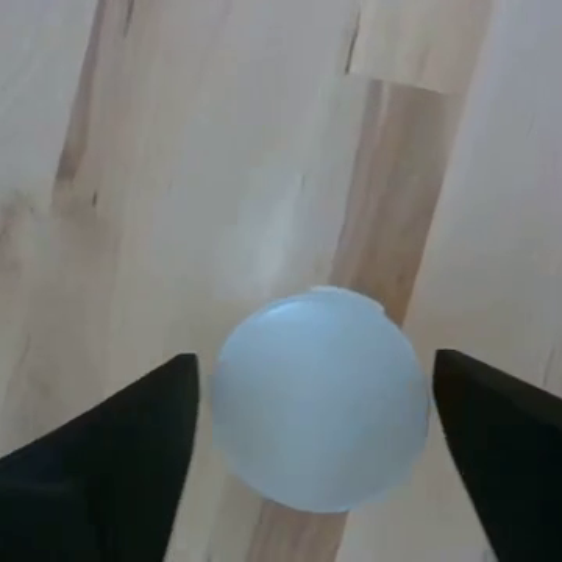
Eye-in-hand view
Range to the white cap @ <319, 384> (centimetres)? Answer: 10
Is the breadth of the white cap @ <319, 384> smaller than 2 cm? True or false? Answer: False.
